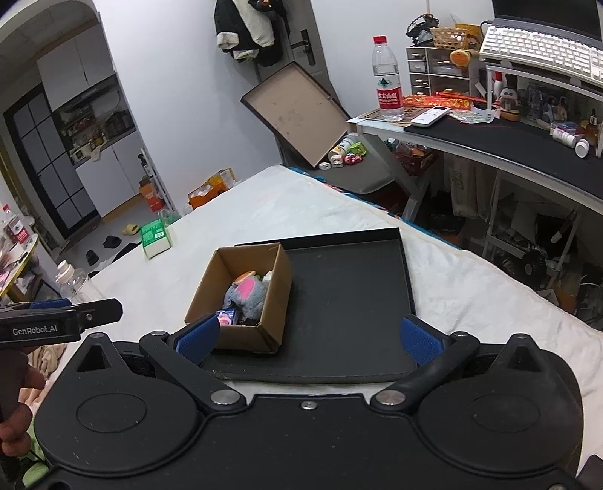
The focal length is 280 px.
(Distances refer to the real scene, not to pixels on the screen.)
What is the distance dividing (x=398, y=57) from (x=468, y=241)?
703 mm

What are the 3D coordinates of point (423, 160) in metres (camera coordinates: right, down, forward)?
(0.351, -0.267, 0.768)

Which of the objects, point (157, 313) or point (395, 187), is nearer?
point (157, 313)

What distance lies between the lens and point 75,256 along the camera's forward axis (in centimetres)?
201.5

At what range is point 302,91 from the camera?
1.011 meters

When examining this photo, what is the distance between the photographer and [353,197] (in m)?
0.753

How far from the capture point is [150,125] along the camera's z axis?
1.379 m

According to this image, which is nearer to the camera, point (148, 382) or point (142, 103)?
point (148, 382)

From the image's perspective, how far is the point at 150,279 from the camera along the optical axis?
702 millimetres

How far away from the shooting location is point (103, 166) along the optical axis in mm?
2105

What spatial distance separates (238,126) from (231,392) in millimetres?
1900

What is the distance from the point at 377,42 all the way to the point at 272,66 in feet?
4.061

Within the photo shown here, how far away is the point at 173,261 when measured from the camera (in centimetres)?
74.4

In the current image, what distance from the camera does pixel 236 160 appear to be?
5.867ft

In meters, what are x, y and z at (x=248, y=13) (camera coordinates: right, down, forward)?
(-0.296, -1.189, 1.016)

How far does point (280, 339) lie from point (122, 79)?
1.677 m

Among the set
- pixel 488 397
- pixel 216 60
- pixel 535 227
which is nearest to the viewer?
pixel 488 397

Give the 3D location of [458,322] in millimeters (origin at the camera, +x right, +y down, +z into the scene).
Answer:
(247, 119, 398)

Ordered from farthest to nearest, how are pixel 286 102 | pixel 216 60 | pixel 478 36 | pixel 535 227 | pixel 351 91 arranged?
1. pixel 216 60
2. pixel 351 91
3. pixel 286 102
4. pixel 535 227
5. pixel 478 36

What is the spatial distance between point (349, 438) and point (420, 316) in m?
0.424

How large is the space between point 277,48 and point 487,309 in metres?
1.525

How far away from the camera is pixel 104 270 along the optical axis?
2.712ft

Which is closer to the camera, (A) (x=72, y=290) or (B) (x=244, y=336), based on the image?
(B) (x=244, y=336)
